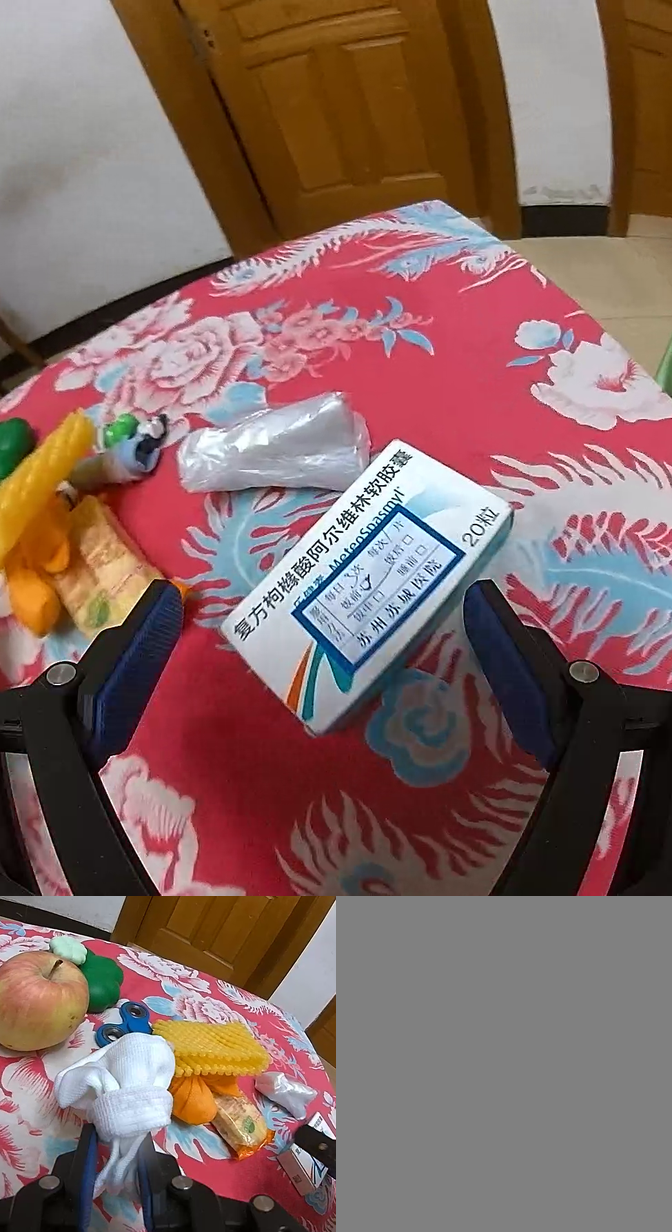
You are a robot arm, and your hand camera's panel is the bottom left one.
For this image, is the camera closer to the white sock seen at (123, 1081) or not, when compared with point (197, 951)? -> Yep
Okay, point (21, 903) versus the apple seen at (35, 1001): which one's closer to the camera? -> apple seen at (35, 1001)
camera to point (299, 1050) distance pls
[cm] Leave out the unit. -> 38.7
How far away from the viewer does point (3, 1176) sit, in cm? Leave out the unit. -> 11.7
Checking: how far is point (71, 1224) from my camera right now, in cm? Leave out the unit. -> 6.0
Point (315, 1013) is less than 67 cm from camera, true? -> Nope
